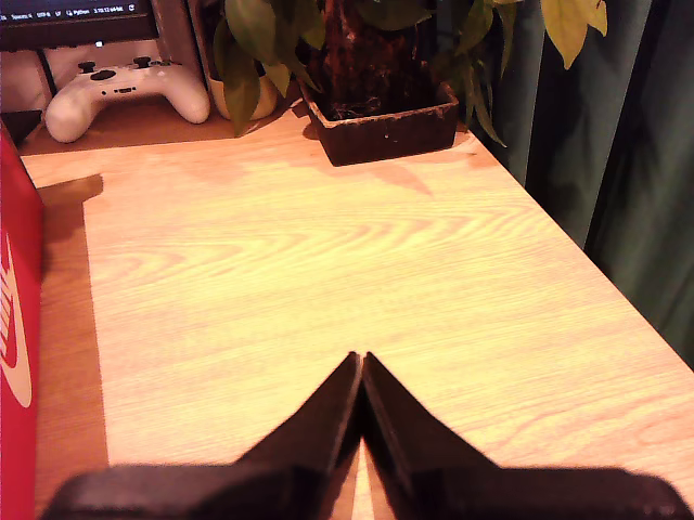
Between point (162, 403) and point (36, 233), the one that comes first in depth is point (162, 403).
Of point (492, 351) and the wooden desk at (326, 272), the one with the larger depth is the wooden desk at (326, 272).
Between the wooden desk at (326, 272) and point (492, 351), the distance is 12 cm.
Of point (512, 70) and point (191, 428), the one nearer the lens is point (191, 428).
